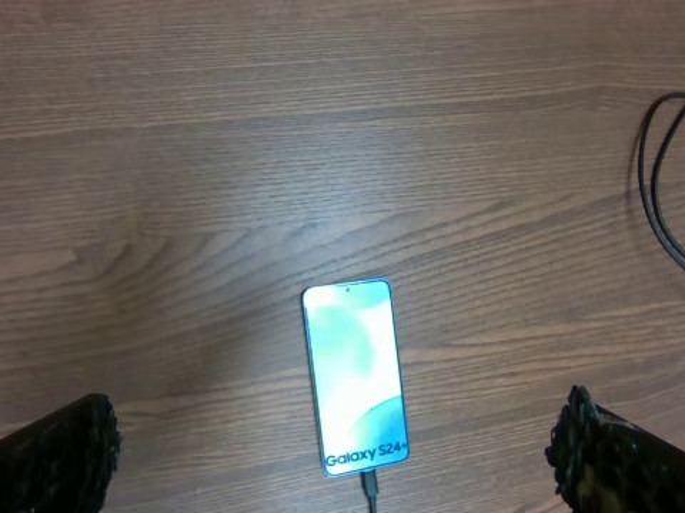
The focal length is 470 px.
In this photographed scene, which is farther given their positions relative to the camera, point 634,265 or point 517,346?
point 634,265

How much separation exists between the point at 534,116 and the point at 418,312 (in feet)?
0.718

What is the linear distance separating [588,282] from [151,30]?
17.71 inches

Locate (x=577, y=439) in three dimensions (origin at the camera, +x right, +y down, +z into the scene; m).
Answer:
(0.047, 0.036, 0.091)

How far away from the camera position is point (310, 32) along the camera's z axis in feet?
1.300

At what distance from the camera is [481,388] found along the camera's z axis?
42.2cm

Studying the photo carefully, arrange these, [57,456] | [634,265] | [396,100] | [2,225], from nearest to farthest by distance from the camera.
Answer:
[57,456]
[2,225]
[396,100]
[634,265]

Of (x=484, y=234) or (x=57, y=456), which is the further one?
(x=484, y=234)

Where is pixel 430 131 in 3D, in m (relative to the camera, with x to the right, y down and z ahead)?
(0.079, -0.112, 0.417)

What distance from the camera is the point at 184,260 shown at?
371mm

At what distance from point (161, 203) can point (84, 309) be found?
0.101 metres

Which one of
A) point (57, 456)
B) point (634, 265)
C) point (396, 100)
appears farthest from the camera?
point (634, 265)

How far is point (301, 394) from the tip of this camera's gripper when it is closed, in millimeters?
305

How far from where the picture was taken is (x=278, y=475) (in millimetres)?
382

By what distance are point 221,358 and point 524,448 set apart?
290 millimetres

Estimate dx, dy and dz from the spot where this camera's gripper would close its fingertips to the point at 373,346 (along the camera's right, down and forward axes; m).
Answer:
(0.027, 0.043, 0.297)

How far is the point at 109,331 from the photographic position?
35.8cm

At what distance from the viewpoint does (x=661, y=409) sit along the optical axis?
464mm

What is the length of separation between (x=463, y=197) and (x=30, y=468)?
1.296ft

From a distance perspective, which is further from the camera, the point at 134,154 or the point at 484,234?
the point at 484,234

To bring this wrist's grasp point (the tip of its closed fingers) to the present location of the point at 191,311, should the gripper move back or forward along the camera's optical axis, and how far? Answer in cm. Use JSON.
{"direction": "forward", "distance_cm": 27.6}

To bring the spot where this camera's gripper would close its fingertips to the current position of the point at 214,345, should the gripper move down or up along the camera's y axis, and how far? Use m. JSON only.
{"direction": "down", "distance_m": 0.038}

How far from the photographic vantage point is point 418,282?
41.1 centimetres

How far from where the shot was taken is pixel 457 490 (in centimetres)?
41.6

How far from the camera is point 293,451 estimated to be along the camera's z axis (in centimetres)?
38.5

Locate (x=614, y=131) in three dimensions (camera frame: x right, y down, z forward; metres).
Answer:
(0.271, -0.124, 0.458)

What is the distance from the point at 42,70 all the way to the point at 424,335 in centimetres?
37.4
